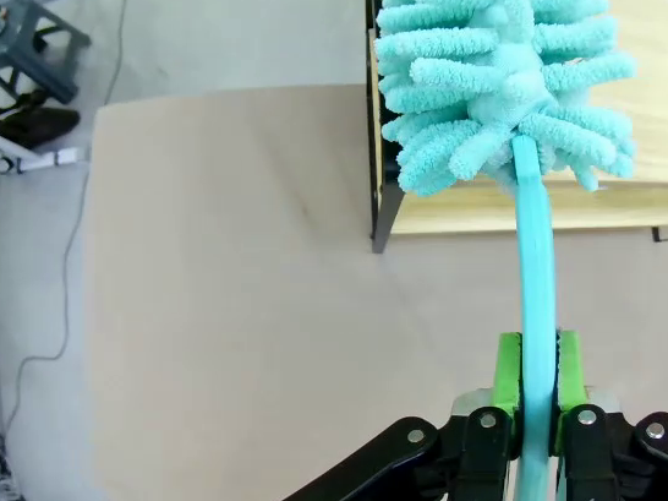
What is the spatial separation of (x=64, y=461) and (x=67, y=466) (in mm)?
23

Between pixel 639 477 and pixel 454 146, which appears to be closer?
pixel 639 477

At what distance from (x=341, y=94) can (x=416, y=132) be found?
0.418 m

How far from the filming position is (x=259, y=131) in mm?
511

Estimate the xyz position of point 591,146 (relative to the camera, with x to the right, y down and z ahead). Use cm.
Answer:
(7.5, -3.1, 11.2)

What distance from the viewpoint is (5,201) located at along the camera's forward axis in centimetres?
136.2

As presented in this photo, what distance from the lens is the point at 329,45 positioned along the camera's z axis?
1.403 meters

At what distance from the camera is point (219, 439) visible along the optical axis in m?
0.452

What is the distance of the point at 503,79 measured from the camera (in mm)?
113

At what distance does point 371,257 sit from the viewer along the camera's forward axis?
0.519 m

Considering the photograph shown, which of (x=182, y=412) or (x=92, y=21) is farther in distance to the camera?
(x=92, y=21)

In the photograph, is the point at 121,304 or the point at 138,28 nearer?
the point at 121,304

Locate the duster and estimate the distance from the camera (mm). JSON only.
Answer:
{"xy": [503, 50], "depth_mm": 114}

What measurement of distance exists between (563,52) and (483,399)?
11.1cm

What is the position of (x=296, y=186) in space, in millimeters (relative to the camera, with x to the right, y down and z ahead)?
(-44, -75, 514)

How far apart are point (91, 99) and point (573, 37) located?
1.608 meters

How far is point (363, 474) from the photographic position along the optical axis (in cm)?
9.1

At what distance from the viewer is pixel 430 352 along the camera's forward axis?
0.517 m
